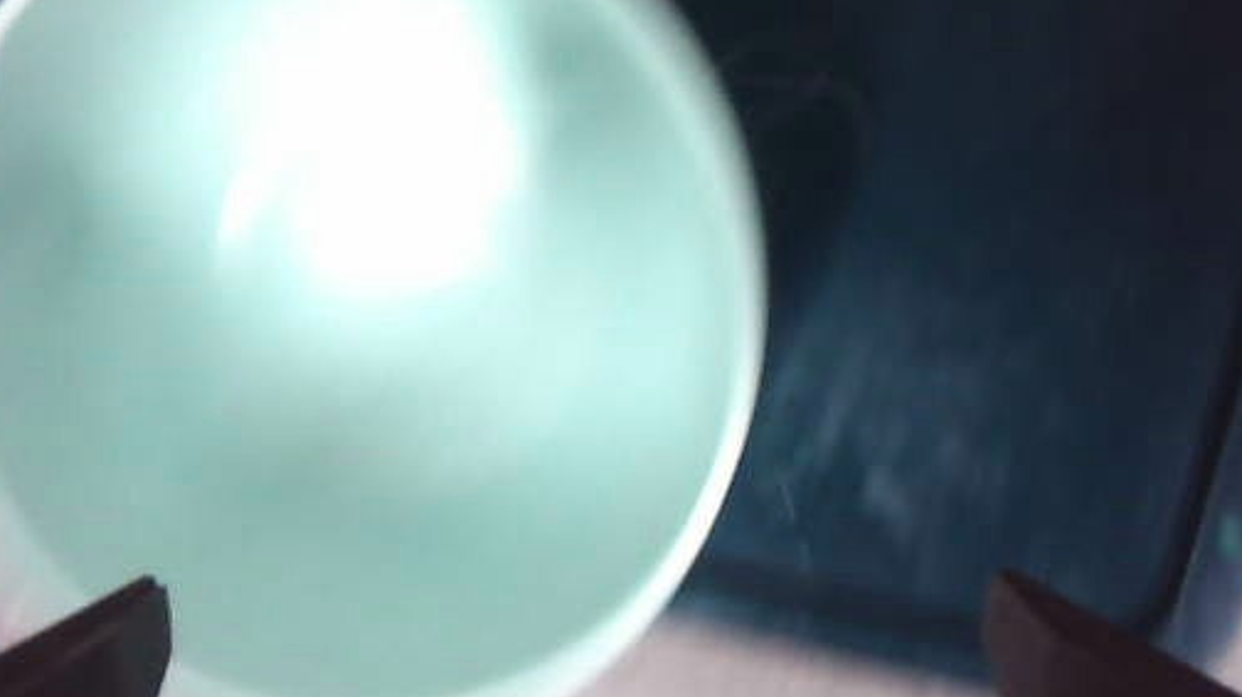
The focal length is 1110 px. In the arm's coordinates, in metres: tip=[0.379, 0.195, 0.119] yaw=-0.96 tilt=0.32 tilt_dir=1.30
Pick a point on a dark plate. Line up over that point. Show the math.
Dark plate: at (1001, 249)
Going straight down, the gripper lands at: (635, 520)
Error right in the image ~ 0.056 m
Error up in the image ~ 0.038 m
Image right, in the arm's axes = (cos(yaw), sin(yaw)) = (cos(-0.96), sin(-0.96)) = (0.574, -0.819)
Image up, in the arm's axes = (-sin(yaw), cos(yaw)) = (0.819, 0.574)
Move = error right * image right + error up * image up = 0.056 * (0.574, -0.819) + 0.038 * (0.819, 0.574) = (0.063, -0.024) m
New position = tip + move = (0.379, 0.195) + (0.063, -0.024) = (0.442, 0.171) m
Length of the move = sqrt(0.063**2 + (-0.024)**2) = 0.067 m
Already lined up (within 0.02 m)? 0.067 >= 0.02, so no
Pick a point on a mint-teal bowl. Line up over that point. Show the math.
Mint-teal bowl: at (324, 286)
Going straight down, the gripper lands at: (635, 520)
Error right in the image ~ -0.061 m
Error up in the image ~ 0.029 m
Image right, in the arm's axes = (cos(yaw), sin(yaw)) = (cos(-0.96), sin(-0.96)) = (0.574, -0.819)
Image up, in the arm's axes = (-sin(yaw), cos(yaw)) = (0.819, 0.574)
Move = error right * image right + error up * image up = -0.061 * (0.574, -0.819) + 0.029 * (0.819, 0.574) = (-0.011, 0.067) m
New position = tip + move = (0.379, 0.195) + (-0.011, 0.067) = (0.368, 0.262) m
Length of the move = sqrt((-0.011)**2 + 0.067**2) = 0.068 m
Already lined up (within 0.02 m)? 0.068 >= 0.02, so no
